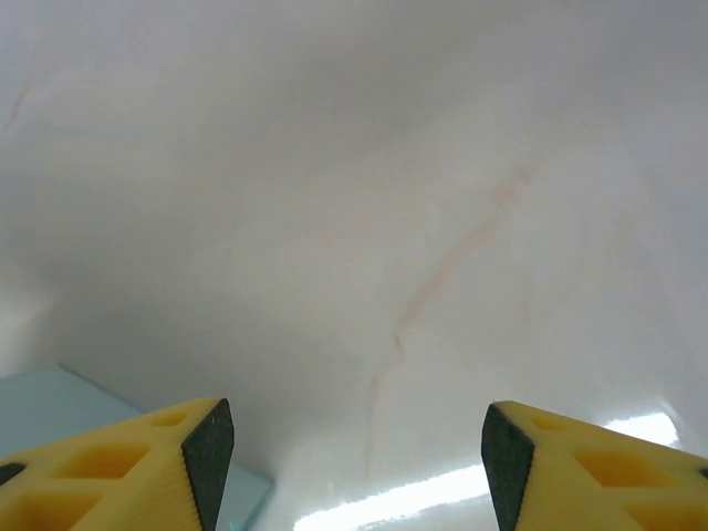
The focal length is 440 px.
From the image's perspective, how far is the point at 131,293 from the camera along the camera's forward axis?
237mm

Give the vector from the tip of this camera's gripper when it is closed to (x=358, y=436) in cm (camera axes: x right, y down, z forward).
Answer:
(0.2, 4.9, 11.7)

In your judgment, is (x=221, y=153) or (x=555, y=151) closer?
(x=555, y=151)

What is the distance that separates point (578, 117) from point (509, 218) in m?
0.047

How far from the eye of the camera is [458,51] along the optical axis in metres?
0.180

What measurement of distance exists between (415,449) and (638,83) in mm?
180

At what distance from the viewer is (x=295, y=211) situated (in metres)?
0.207

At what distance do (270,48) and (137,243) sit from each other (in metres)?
0.122

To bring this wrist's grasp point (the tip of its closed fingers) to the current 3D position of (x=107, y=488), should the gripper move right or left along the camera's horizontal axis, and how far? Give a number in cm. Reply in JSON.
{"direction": "left", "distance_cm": 3.5}

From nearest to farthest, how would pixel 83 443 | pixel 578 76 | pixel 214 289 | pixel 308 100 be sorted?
1. pixel 83 443
2. pixel 578 76
3. pixel 308 100
4. pixel 214 289

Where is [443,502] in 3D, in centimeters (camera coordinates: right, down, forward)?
(4.3, 11.2, 20.4)

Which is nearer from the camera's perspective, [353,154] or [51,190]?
[353,154]

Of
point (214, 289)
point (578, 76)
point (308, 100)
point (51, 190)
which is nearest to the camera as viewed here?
point (578, 76)

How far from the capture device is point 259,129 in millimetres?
207

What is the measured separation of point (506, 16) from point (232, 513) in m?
0.252

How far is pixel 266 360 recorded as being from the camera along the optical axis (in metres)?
0.220

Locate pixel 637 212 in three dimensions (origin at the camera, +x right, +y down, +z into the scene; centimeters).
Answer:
(11.3, -2.1, 17.0)

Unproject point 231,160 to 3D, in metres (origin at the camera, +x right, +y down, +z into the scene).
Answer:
(-0.059, -0.051, 0.213)

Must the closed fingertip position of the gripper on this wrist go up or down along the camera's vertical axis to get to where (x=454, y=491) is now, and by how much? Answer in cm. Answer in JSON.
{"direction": "down", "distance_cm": 7.2}

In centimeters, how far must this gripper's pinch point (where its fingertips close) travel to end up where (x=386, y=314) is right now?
10.9

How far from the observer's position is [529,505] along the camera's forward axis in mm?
72

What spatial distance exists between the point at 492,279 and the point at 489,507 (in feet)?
0.347

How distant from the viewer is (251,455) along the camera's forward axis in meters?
0.228

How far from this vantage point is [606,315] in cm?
17.7

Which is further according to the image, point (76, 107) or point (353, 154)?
point (76, 107)

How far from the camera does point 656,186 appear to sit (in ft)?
0.549

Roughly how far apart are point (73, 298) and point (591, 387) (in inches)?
10.67
